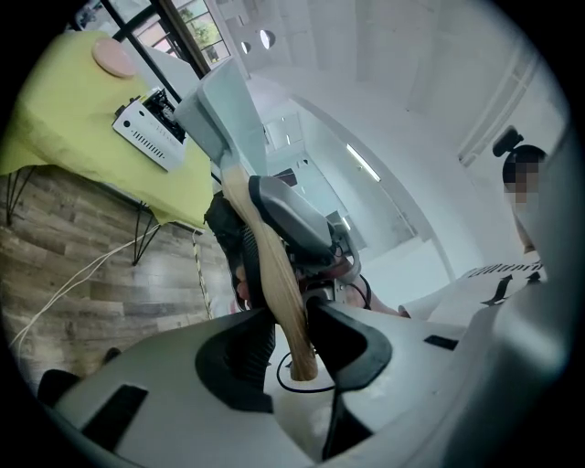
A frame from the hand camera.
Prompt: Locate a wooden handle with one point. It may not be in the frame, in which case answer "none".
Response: (272, 266)

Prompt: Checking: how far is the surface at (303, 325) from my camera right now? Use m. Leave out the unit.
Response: 0.09

